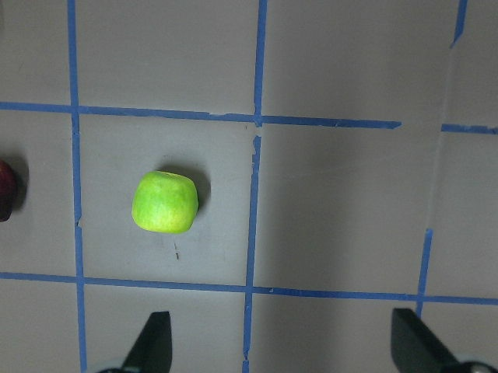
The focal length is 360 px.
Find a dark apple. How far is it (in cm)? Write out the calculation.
Position in the image: (8, 178)
Opposite edges: (8, 165), (8, 218)
Size in pixels = 218 - 165 = 53 px
Actual size ≈ 6.9 cm
Depth = focal length * actual size / size in pixels = 360 * 6.9 / 53 = 46.9 cm
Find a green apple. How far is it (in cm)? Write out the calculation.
Position in the image: (165, 206)
Opposite edges: (134, 196), (197, 209)
Size in pixels = sqrt((197 - 134)^2 + (209 - 196)^2) = 64 px
Actual size ≈ 7.6 cm
Depth = focal length * actual size / size in pixels = 360 * 7.6 / 64 = 42.8 cm
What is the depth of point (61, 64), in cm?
46.3
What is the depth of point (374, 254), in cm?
49.9
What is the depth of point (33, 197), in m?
0.497
